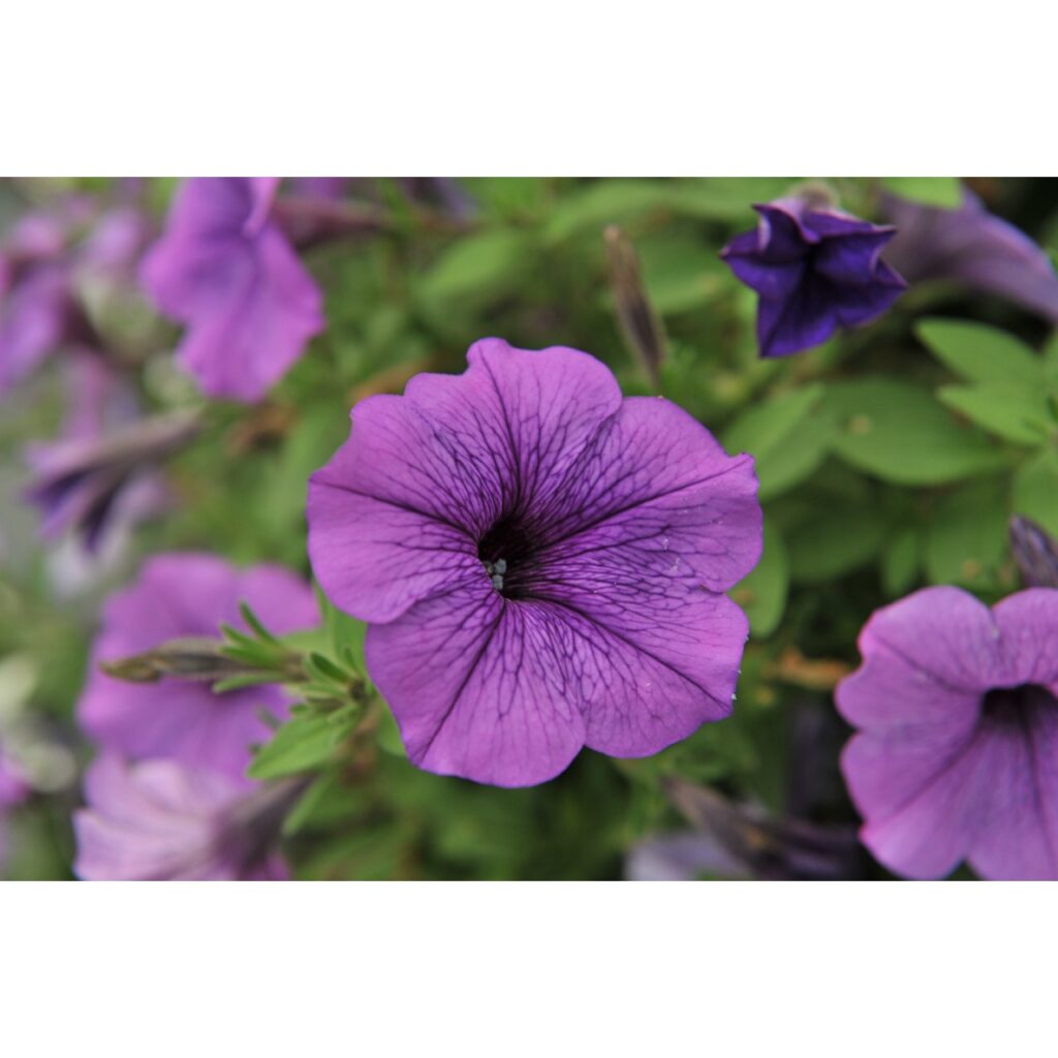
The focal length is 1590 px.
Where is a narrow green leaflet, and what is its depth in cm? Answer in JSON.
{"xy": [905, 434], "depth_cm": 27.4}
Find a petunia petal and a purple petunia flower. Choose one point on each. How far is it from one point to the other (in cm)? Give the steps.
Petunia petal: at (485, 685), depth ≈ 21.0 cm
Purple petunia flower: at (536, 564), depth ≈ 22.6 cm
Difference in the image plane ≈ 1.7 cm
Depth difference = 22.6 − 21.0 = 1.6 cm
Total distance = √(difference in the image plane² + depth difference²) = √(1.7² + 1.6²) = 2.3 cm
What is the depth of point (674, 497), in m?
0.218
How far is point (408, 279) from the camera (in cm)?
32.4
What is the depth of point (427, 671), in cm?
20.8
